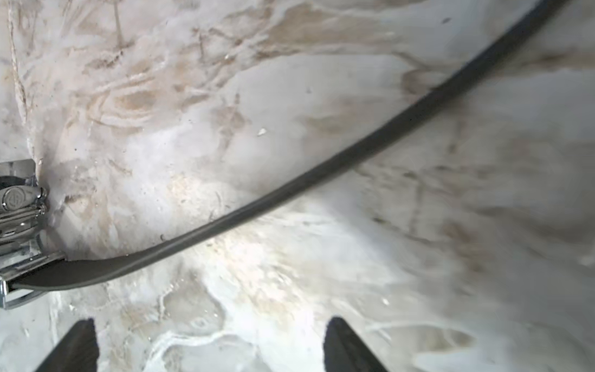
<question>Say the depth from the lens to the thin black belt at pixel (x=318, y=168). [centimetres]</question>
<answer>15.4</answer>
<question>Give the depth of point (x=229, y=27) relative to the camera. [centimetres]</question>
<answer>15.6</answer>
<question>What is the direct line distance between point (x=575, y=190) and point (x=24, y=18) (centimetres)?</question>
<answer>28.4</answer>
